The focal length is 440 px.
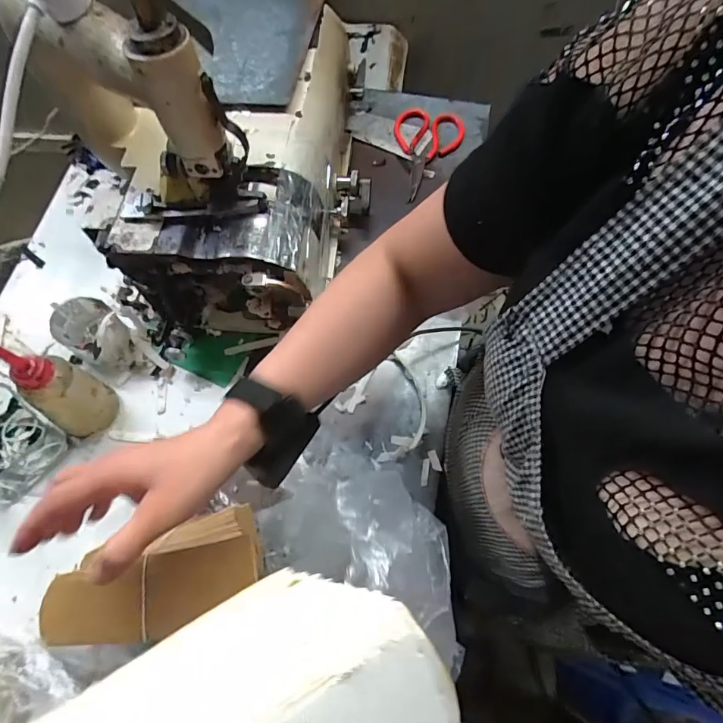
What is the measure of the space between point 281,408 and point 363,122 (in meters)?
0.56

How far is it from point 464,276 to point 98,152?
470 millimetres

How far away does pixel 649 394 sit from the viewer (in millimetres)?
202

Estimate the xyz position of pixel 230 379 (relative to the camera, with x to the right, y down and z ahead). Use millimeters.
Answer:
(-162, 22, 541)

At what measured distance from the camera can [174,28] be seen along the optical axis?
321 millimetres

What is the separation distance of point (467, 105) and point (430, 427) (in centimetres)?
52.4

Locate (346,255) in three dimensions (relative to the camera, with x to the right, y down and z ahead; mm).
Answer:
(-21, -148, 611)

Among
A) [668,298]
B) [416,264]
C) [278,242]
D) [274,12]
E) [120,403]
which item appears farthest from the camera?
[274,12]

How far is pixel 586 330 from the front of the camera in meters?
0.22

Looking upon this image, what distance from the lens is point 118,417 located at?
52.6 centimetres

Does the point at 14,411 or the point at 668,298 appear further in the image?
the point at 14,411

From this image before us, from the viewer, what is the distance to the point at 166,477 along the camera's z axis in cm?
27.5

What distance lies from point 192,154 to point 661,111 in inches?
14.09

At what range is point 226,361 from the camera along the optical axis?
1.802ft

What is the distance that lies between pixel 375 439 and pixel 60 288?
478 mm

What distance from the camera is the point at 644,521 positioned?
20.0cm

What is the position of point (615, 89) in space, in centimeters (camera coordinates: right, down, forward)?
(11.2, -12.1, 19.4)

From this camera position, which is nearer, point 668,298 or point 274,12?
point 668,298

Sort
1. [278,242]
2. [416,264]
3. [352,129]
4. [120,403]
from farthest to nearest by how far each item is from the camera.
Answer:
[352,129] → [120,403] → [278,242] → [416,264]

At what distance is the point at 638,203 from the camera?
0.646 feet

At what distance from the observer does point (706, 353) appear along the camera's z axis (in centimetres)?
18.1

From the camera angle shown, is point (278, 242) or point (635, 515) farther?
point (278, 242)

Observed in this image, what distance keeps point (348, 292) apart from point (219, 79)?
1.284ft
